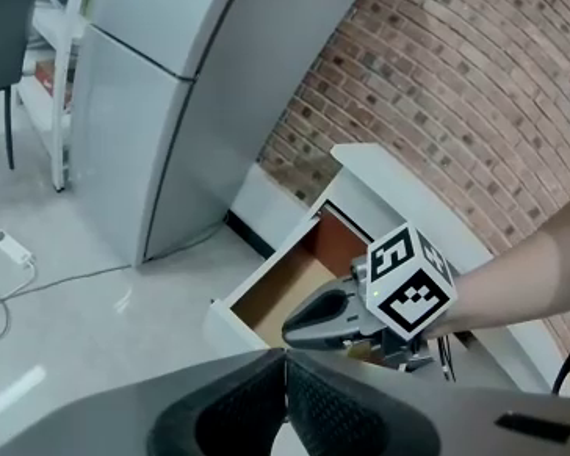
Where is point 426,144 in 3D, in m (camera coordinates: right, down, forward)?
(0.503, -0.300, 0.749)

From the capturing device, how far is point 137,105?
1.436 feet

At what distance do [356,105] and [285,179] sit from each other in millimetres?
403

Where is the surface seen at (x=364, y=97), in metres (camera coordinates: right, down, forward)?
(0.287, -0.477, 0.783)

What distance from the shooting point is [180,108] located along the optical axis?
45.5 centimetres

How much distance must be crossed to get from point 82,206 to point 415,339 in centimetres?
101.8

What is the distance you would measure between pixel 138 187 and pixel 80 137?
0.321 metres

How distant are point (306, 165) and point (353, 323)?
785 mm

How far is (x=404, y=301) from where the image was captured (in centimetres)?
20.0

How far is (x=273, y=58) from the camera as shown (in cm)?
55.5

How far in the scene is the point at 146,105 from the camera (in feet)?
1.411

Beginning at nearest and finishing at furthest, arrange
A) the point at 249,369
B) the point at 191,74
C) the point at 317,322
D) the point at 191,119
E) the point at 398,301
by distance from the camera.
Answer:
the point at 249,369 < the point at 398,301 < the point at 317,322 < the point at 191,74 < the point at 191,119

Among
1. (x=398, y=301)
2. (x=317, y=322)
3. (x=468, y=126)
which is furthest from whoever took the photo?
(x=468, y=126)

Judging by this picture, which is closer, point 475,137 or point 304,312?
point 304,312

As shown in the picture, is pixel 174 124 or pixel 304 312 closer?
pixel 304 312

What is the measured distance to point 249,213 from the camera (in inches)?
38.29

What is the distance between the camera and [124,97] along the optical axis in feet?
1.455

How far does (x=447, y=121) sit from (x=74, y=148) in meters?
1.251

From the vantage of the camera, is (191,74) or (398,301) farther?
(191,74)

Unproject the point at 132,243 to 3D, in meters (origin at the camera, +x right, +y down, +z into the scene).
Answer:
(-0.449, 0.043, 0.626)

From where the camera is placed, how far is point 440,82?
2.176ft

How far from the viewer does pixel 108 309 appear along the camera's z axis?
595 mm

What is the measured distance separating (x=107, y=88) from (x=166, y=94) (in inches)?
8.92
